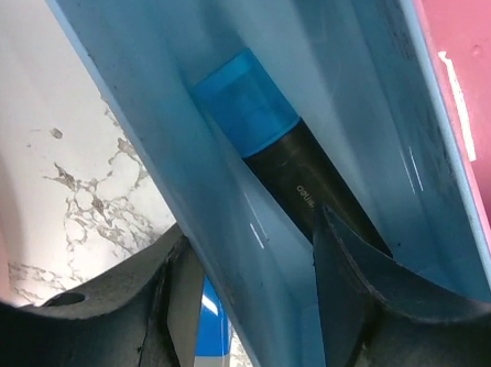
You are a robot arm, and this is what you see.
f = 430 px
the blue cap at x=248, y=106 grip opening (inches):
1
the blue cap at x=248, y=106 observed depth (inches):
6
